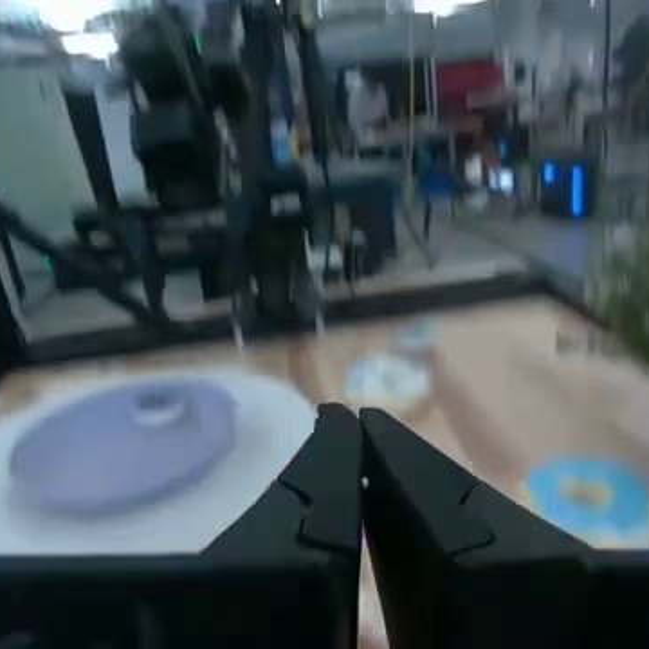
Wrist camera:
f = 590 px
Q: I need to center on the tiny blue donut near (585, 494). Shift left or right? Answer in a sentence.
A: Horizontally, the tiny blue donut near (585, 494) is offset from the gripper to the right.
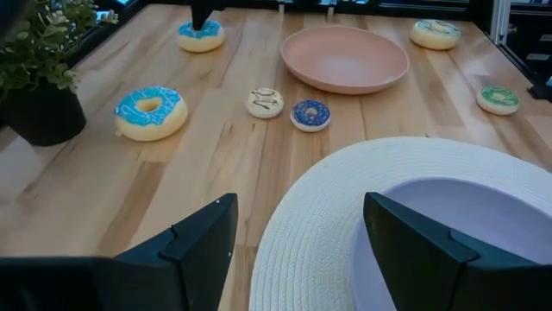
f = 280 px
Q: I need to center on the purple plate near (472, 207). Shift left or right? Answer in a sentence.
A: Horizontally, the purple plate near (472, 207) is offset from the gripper to the right.
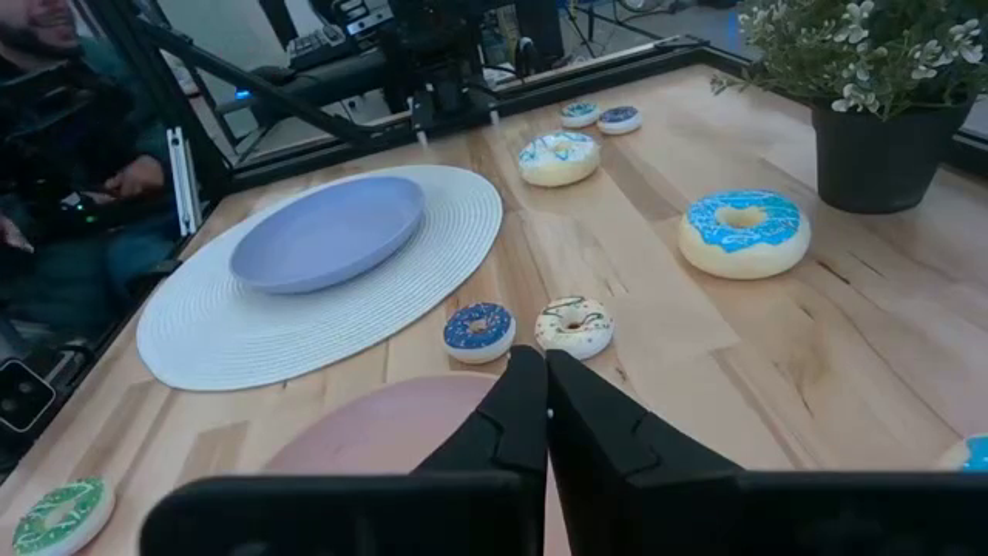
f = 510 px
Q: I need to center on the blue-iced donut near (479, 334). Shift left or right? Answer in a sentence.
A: Horizontally, the blue-iced donut near (479, 334) is offset from the gripper to the left.
